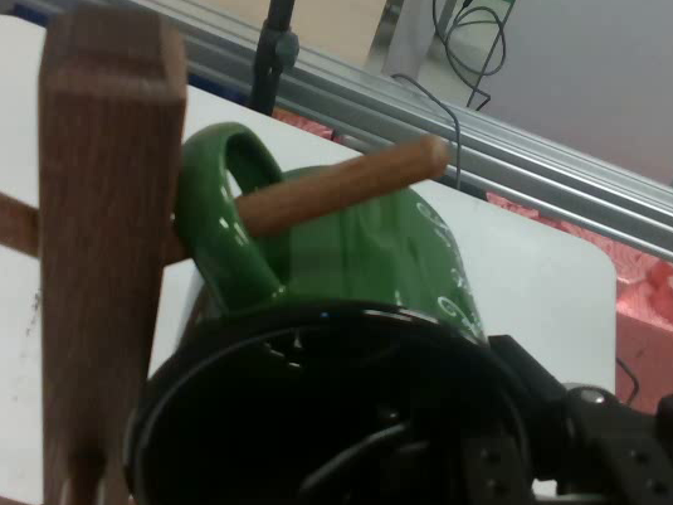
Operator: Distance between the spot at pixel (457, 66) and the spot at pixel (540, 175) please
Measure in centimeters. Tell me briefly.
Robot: approx 19.8 cm
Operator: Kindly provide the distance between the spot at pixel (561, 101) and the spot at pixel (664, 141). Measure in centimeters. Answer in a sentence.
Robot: It's about 14.2 cm.
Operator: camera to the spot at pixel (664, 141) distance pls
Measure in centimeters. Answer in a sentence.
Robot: That's 96.3 cm.
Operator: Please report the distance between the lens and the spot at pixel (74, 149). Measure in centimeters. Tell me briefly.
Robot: Roughly 11.9 cm from the viewpoint.
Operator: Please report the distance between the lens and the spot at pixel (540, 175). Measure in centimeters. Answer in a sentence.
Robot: It's roughly 82.1 cm from the lens.
